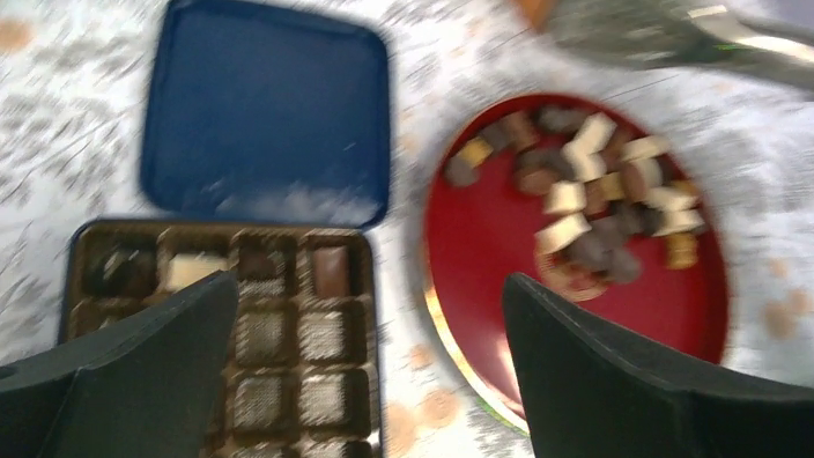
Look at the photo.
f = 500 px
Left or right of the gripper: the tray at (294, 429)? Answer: Left
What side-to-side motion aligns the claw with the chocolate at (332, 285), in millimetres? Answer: Left: 29 millimetres
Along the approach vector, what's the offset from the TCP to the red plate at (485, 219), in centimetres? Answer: 18.6 centimetres
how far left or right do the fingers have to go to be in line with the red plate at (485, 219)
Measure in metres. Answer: Right: 0.092 metres
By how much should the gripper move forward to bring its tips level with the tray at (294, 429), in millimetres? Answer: 21 millimetres
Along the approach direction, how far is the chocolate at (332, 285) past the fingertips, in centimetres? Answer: 10.4 centimetres
